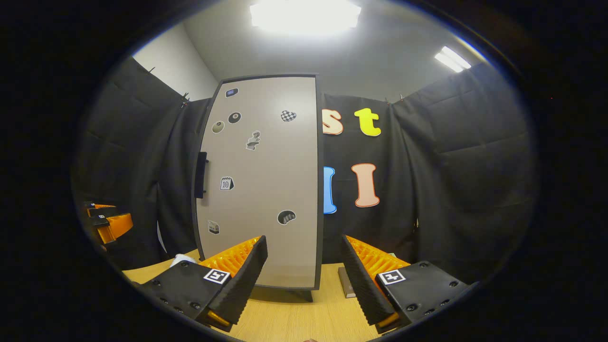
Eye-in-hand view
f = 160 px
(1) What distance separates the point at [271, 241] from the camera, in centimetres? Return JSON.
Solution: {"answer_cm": 35.4}
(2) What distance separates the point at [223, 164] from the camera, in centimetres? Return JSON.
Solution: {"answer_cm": 38.1}
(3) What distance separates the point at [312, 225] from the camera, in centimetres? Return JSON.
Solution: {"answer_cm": 36.2}
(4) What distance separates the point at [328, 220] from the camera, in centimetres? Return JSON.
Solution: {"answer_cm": 89.3}
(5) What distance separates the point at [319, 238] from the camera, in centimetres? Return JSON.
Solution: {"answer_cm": 35.7}
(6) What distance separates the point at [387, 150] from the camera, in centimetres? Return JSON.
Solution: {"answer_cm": 91.7}
